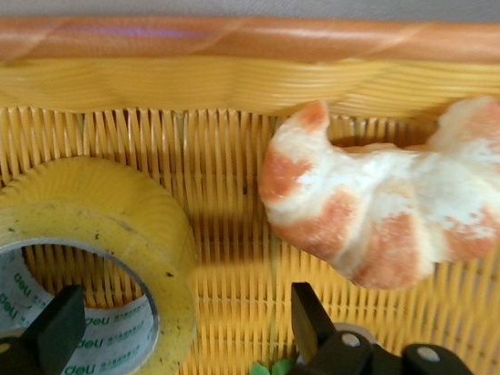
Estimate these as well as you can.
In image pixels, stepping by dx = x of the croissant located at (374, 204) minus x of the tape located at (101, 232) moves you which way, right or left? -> right
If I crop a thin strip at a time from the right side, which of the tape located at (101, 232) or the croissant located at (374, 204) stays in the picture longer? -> the tape
